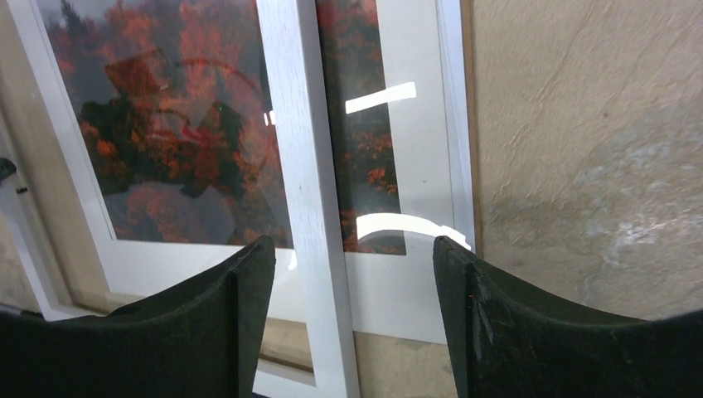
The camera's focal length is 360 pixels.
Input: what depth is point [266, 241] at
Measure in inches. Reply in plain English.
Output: Point [266, 241] sits 5.3 inches from the camera.
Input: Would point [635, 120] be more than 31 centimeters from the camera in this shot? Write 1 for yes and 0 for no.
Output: 0
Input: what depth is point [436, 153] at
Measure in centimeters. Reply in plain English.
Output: Point [436, 153] has a depth from the camera of 16.0 centimeters.
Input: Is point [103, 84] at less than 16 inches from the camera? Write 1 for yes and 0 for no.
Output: 1
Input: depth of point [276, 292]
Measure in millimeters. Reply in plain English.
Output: Point [276, 292] has a depth from the camera of 231 millimeters.
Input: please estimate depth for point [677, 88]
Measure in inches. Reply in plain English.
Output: In this image, the depth of point [677, 88] is roughly 4.7 inches.
